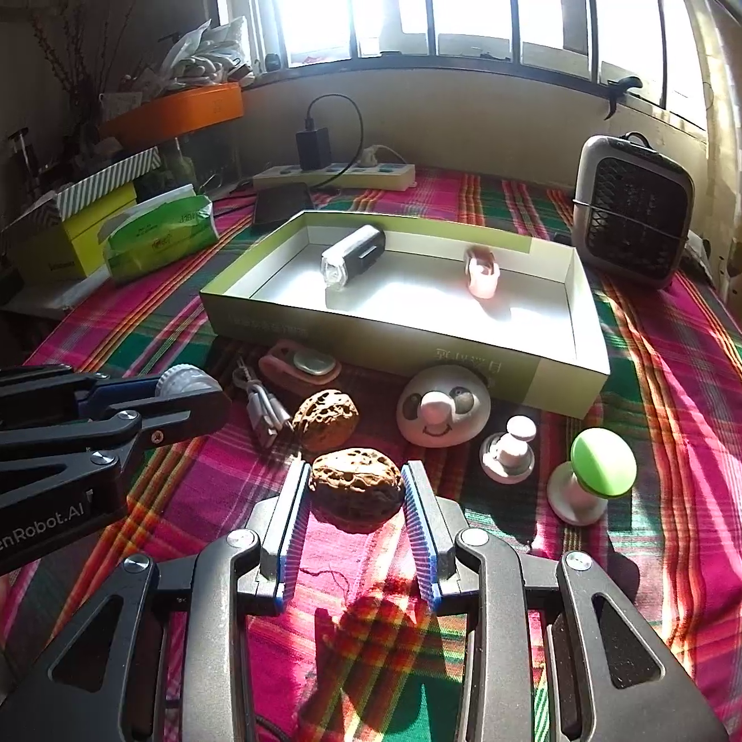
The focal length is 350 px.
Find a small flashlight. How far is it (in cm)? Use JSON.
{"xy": [354, 255], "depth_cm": 25.2}
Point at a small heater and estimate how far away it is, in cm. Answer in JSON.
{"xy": [632, 212], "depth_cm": 20.7}
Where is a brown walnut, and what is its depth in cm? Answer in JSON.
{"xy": [357, 486], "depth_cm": 10.2}
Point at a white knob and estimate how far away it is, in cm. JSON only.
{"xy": [509, 451], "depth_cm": 13.5}
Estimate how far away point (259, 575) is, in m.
0.07
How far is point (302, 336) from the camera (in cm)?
19.9
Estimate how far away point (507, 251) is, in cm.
25.1
